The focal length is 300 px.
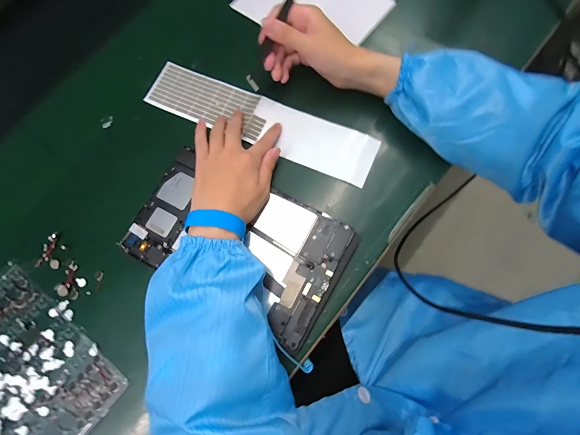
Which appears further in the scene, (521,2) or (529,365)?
(521,2)

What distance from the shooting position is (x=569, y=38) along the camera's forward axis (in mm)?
672

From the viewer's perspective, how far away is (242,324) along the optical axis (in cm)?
25.5

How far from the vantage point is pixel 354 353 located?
1.420ft

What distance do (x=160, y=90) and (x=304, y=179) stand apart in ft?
0.796

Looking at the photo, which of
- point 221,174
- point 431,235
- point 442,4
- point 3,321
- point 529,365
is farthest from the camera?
point 431,235

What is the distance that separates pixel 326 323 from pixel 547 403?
18.9 cm

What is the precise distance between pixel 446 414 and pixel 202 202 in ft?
1.016

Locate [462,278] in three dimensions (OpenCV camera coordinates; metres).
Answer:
(0.634, 0.226, 1.093)

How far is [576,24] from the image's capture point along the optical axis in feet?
2.139

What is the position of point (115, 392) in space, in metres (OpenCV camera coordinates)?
(-0.189, 0.190, 0.321)

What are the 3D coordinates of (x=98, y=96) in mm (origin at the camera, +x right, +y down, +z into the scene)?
(-293, -186, 454)

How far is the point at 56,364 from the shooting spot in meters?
0.333

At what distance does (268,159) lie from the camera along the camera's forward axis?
0.351 m

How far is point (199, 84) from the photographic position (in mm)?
417

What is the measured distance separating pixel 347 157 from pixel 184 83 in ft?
0.826

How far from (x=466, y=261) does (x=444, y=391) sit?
36.51 inches

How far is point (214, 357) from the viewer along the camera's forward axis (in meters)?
0.245

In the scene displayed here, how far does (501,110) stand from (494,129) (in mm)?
20

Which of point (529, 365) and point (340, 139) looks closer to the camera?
point (529, 365)

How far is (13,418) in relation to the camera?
0.322 m

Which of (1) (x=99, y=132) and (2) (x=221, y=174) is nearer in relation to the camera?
(2) (x=221, y=174)

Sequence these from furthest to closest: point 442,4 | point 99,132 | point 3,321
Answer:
point 442,4, point 99,132, point 3,321
